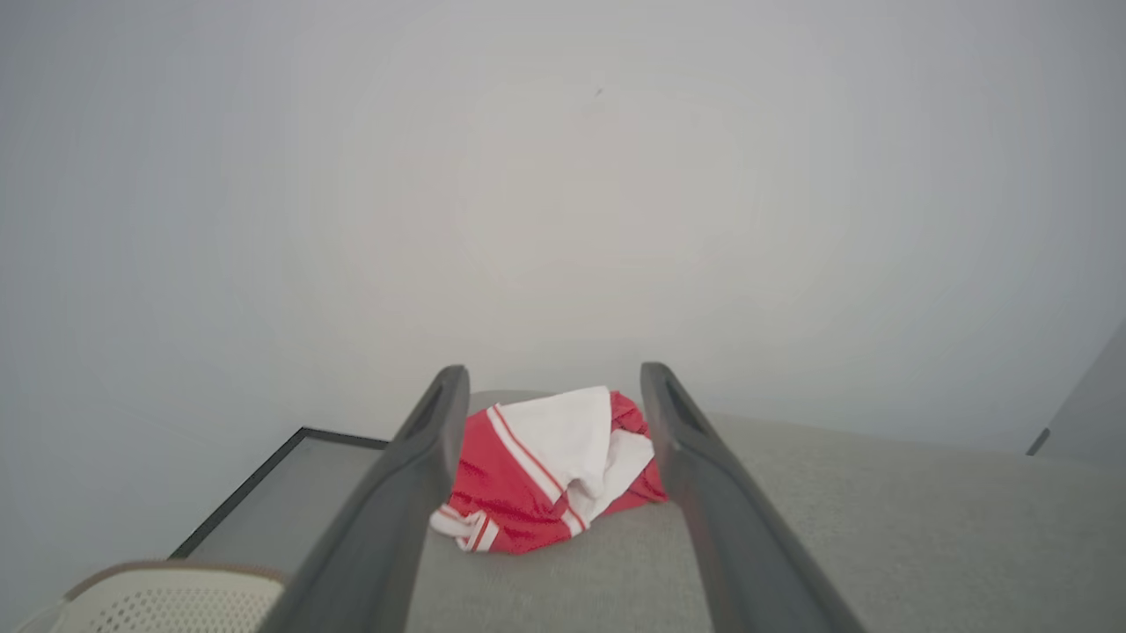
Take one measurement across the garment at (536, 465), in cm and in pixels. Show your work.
Actual size ≈ 12.6 cm
Edges: (519, 402), (557, 542)
Size in the image = √((557 - 519)² + (542 - 402)²) = 145 px
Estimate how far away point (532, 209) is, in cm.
59.4
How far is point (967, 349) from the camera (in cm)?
57.6
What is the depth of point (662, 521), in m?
0.357
